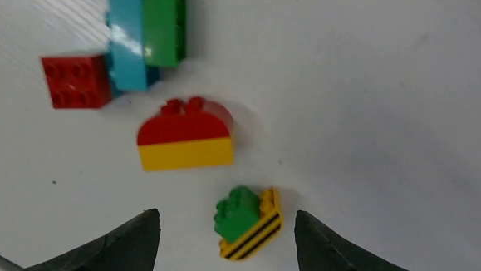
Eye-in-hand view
Does the small red block at (x=76, y=81) fall inside the left half of the frame?
yes
If x runs from the photo's left edge rightward, is the small red block at (x=76, y=81)'s x minus the yellow-black striped brick at (x=256, y=238)'s x positive?
no
If this photo were mirrored left-to-right, would the dark green brick at (x=164, y=21) then appear to the left of the yellow-black striped brick at (x=256, y=238)?
no
Moving your eyes downward from the top of the picture, which do you hit first: the dark green brick at (x=164, y=21) or the small red block at (x=76, y=81)?
the dark green brick
After a horizontal flip of this frame, like a selfie preview, where would the teal brick at (x=124, y=36) appear: left or right?
right
